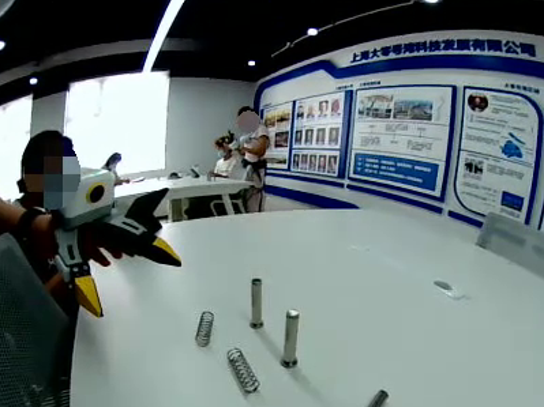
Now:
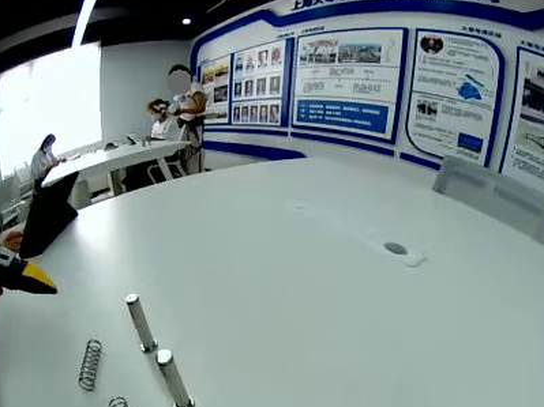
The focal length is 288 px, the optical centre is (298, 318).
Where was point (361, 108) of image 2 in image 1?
[414, 165]
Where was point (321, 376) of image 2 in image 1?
[389, 356]
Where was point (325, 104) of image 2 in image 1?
[380, 158]
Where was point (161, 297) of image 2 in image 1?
hidden
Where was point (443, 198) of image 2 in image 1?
[485, 251]
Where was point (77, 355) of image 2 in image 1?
[192, 320]
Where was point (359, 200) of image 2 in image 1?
[413, 248]
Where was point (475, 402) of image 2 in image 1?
[501, 387]
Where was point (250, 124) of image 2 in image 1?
[308, 172]
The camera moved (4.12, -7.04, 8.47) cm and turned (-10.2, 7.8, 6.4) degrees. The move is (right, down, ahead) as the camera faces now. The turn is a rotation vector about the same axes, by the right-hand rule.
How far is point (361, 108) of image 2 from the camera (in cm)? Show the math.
Match in image 1: (414, 165)
Lens distortion: too large to triangulate
Estimated depth ≈ 183.3 cm
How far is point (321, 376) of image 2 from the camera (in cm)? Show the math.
Match in image 1: (389, 356)
Lens distortion: small
Without the rotation = (389, 356) rotated by (10.2, -7.8, -6.4) degrees = (348, 296)
Disparity in y = 296 - 376 = -80 px
Pixels from centre = 296 - 318 = -22 px
Depth = (focal length * move down - pixels from centre * move ahead) / disparity = (288 * (-7.04) - (-22) * 8.47) / (-80) = (-2027.52 - (-186.34)) / (-80) = -1841.18 / (-80) = 23.0 cm
